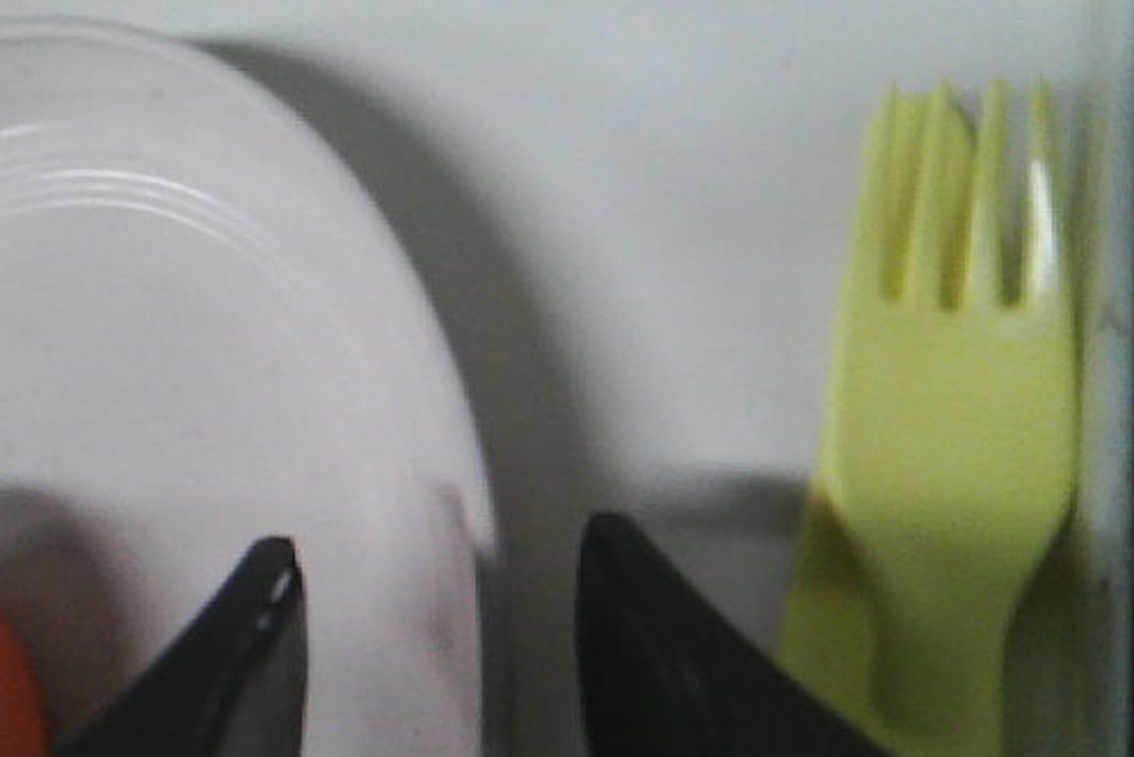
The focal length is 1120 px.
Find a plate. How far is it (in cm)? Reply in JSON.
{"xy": [69, 328], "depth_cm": 17.9}
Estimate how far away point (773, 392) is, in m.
0.126
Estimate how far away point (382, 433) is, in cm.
14.7
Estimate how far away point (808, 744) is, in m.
0.074
